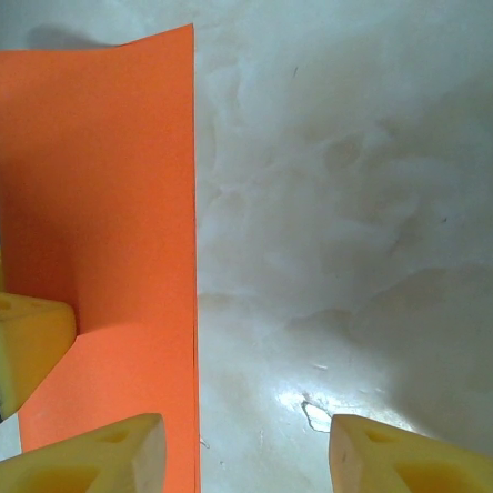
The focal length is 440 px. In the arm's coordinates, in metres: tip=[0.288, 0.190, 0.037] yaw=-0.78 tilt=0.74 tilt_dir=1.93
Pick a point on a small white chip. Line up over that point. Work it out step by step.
Small white chip: at (314, 413)
Where the gripper would land: (314, 393)
Gap right in the picture ≈ 0.001 m
Gap up in the picture ≈ -0.006 m
Picture right, in the arm's axes = (cos(yaw), sin(yaw)) = (cos(-0.78), sin(-0.78)) = (0.711, -0.703)
Picture up, in the arm's axes = (-sin(yaw), cos(yaw)) = (0.703, 0.711)
Move = gap right · picture right + gap up · picture up = 0.001 · (0.711, -0.703) + (-0.006) · (0.703, 0.711) = (-0.004, -0.005) m
Goal = tip + move = (0.288, 0.190) + (-0.004, -0.005) = (0.284, 0.185) m
Length of the move = √((-0.004)² + (-0.005)²) = 0.006 m
Lined up before the move (within 0.02 m)? 0.006 < 0.02, so yes
